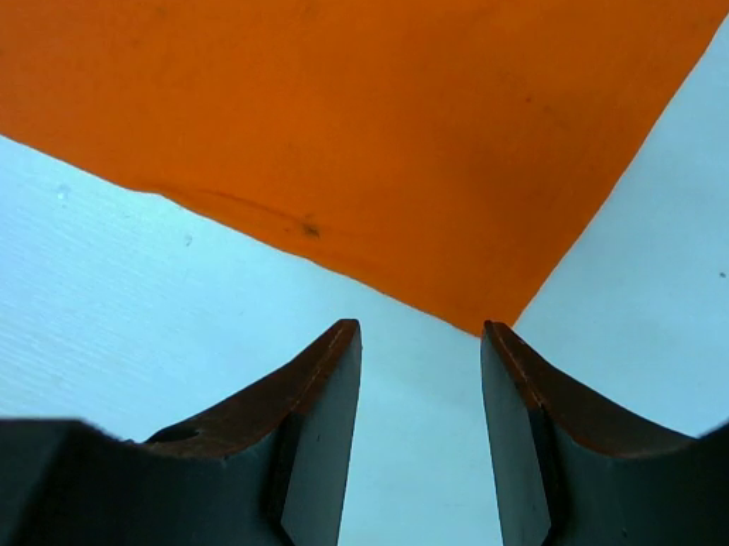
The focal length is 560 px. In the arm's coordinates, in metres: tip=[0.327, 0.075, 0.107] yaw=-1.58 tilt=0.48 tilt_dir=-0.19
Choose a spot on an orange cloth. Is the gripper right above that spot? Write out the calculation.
Orange cloth: at (369, 86)
Going straight down, the gripper lands at: (399, 213)
Error right in the image ≈ -0.011 m
Error up in the image ≈ 0.055 m
Image right, in the arm's axes = (cos(yaw), sin(yaw)) = (cos(-1.58), sin(-1.58)) = (-0.009, -1.000)
Image up, in the arm's axes = (-sin(yaw), cos(yaw)) = (1.000, -0.009)
Move = error right × image right + error up × image up = -0.011 × (-0.009, -1.000) + 0.055 × (1.000, -0.009) = (0.055, 0.011) m
Goal = tip + move = (0.327, 0.075) + (0.055, 0.011) = (0.382, 0.086) m
Distance to move = √(0.055² + 0.011²) = 0.056 m
Lined up (within 0.02 m)? 0.056 ≥ 0.02, so no
